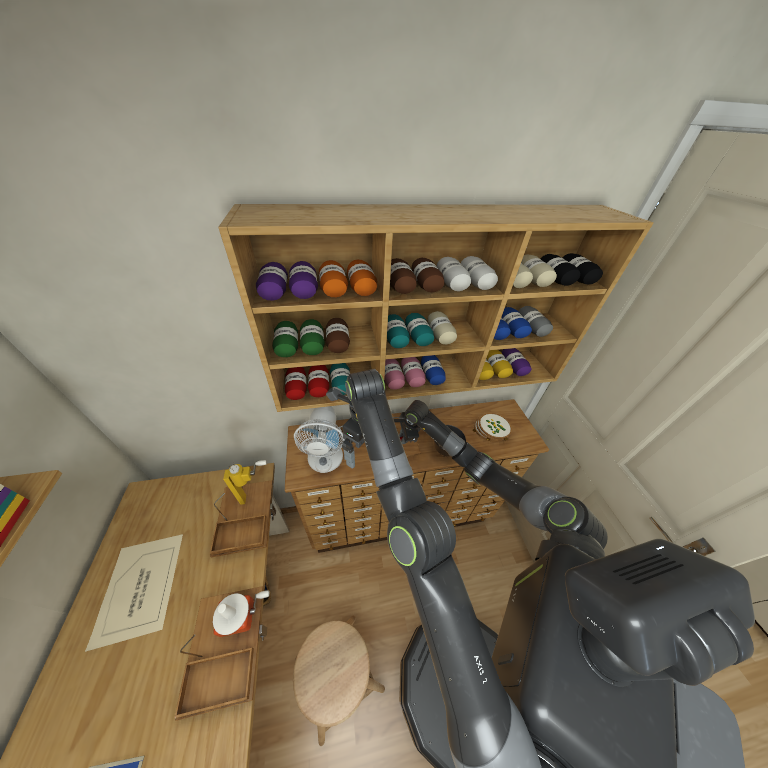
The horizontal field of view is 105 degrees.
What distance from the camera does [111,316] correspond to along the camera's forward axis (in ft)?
2.933

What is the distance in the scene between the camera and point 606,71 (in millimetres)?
718

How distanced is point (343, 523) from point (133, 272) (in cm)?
131.5

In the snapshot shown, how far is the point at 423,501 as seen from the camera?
515 millimetres

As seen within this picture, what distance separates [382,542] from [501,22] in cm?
219.6

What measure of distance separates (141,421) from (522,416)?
5.641ft

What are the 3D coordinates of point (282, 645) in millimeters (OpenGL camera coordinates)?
(-520, -1340, -1491)

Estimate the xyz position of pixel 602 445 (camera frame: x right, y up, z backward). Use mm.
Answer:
(945, -266, -1258)

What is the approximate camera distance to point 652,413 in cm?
104.3

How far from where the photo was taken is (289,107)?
65.7cm

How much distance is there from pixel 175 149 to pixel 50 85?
208mm

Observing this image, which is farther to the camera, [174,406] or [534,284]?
[174,406]

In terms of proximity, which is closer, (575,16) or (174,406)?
(575,16)

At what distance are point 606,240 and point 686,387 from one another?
0.536m

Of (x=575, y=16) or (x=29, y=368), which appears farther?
(x=29, y=368)

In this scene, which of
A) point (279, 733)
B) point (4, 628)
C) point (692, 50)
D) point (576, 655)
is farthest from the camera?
point (279, 733)

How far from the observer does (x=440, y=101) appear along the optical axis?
27.49 inches

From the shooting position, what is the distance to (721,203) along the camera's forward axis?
824mm

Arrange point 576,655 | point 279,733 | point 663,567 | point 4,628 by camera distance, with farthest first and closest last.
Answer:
point 279,733
point 4,628
point 576,655
point 663,567

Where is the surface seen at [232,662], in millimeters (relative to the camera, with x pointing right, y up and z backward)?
(-463, -850, -888)

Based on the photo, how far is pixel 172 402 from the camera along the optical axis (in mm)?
1164

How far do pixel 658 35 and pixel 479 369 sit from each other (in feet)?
3.004

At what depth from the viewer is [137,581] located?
1.035 metres
